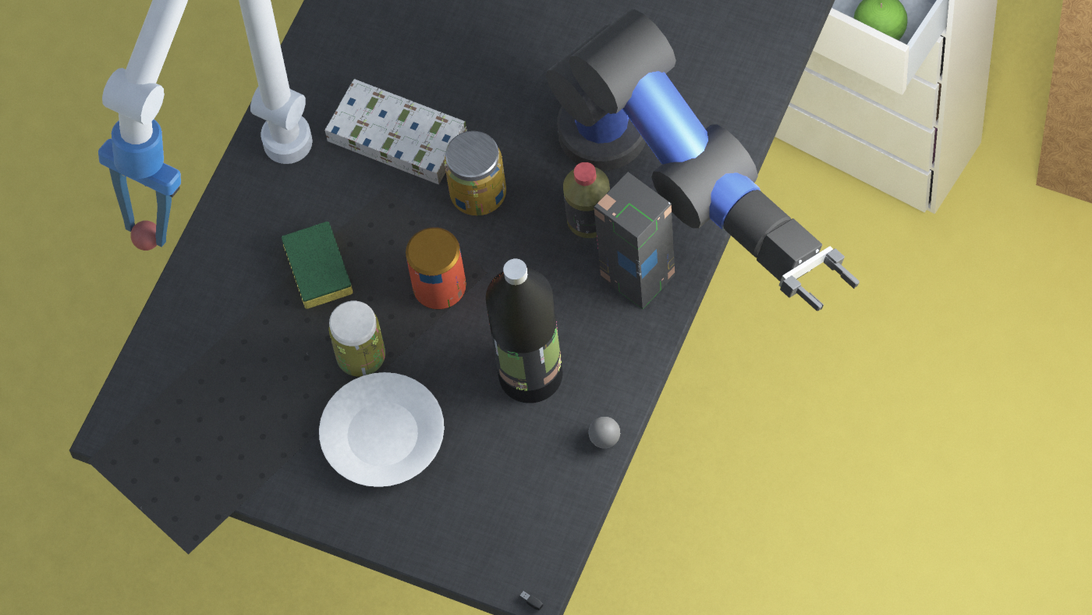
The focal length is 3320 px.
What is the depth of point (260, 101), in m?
4.605
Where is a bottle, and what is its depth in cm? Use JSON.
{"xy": [583, 197], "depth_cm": 453.8}
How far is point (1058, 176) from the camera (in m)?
5.514
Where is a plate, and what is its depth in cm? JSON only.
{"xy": [381, 429], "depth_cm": 450.8}
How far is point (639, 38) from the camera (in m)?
4.406
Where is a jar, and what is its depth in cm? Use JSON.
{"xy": [475, 173], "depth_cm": 455.5}
